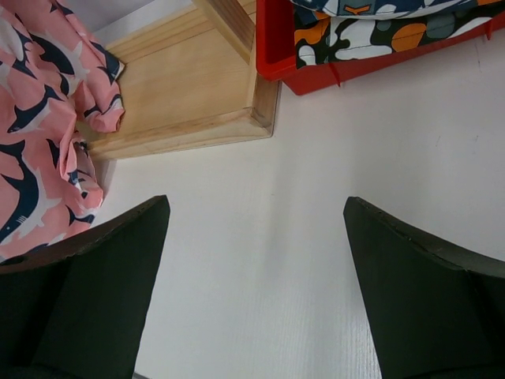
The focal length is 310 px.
Operator: Is the red tray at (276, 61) to the gripper's left or to its right?
Robot: right
Operator: What's the remaining forward stroke to the red tray (mm)? Just the number.
Robot: 255
